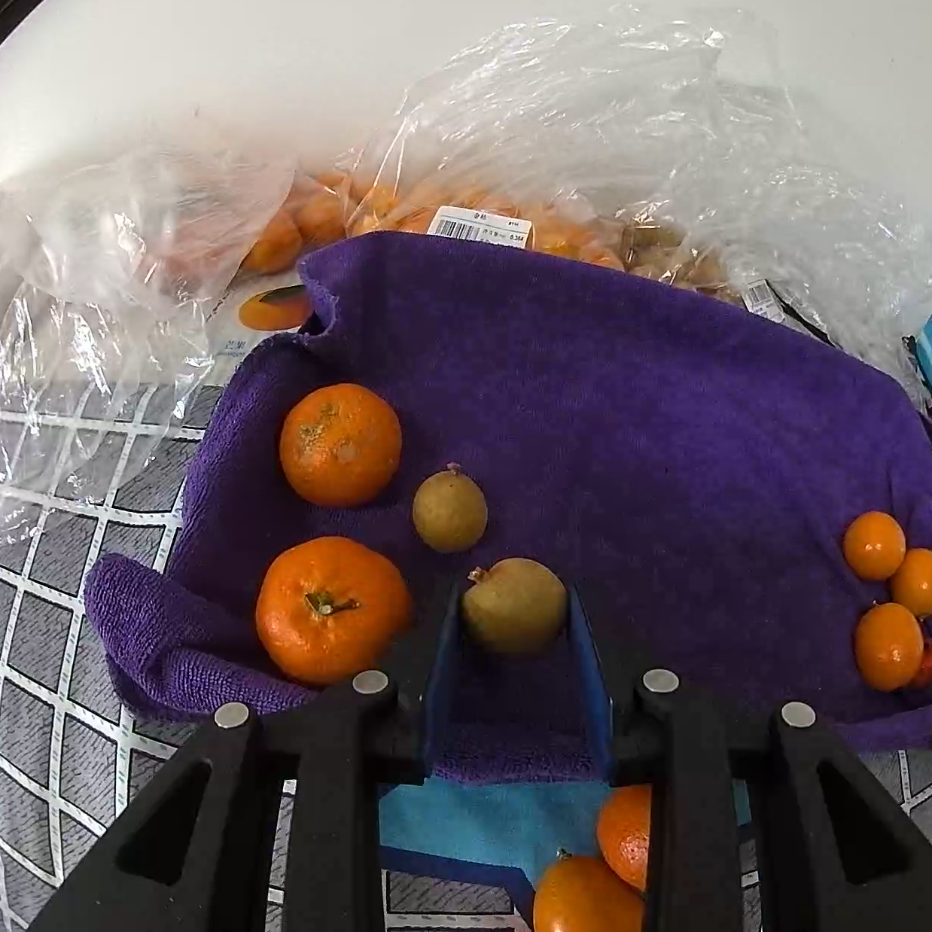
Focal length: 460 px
**Is the brown longan near <512, 607> more than 1 cm wide, edge to edge?**
Yes

**Which is the more faraway one, the blue cloth near <489, 818> or the purple towel near <634, 421>?**
purple towel

